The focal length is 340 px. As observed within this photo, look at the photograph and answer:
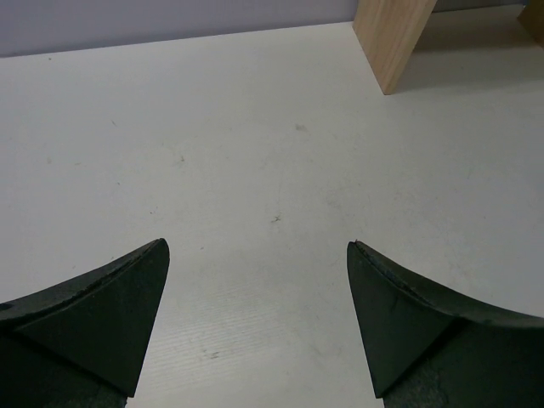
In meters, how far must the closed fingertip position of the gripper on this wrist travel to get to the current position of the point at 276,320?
0.27

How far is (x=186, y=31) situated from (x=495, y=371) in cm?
69.9

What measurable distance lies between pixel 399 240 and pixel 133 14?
0.57 meters

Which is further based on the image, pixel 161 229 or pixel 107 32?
pixel 107 32

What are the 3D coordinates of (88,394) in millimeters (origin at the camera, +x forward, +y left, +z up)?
(86, 47, -48)

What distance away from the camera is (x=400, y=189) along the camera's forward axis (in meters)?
0.49

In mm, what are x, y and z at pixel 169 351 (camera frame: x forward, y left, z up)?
(373, 113, -161)

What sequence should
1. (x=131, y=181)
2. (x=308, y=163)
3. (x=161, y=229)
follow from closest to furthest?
(x=161, y=229) → (x=131, y=181) → (x=308, y=163)

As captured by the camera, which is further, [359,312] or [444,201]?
[444,201]

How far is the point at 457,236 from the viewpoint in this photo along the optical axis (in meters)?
0.46

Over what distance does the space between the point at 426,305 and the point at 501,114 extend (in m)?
0.66

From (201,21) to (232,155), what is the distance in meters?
0.30

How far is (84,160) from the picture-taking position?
484 mm

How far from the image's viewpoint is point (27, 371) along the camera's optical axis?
6.4 cm

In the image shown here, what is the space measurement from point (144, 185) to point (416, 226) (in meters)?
0.39

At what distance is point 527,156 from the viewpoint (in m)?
0.54

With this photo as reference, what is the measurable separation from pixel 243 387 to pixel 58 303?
0.33 metres

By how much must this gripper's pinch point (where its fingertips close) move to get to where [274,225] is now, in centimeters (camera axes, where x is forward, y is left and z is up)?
(30.4, -1.1, -0.7)

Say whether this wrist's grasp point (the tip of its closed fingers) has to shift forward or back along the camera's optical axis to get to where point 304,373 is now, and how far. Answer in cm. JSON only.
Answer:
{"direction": "forward", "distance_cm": 22.2}

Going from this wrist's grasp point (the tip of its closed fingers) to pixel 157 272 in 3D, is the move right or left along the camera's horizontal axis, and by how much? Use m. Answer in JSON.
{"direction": "left", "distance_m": 0.041}

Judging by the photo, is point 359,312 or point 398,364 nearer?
point 398,364

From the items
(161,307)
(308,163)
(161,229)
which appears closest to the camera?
(161,307)

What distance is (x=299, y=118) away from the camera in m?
0.55

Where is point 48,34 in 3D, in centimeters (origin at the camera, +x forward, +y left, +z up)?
(56.7, 38.0, 29.8)

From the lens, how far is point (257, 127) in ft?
1.75

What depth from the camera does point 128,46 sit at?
60.4 cm

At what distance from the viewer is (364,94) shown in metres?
0.58
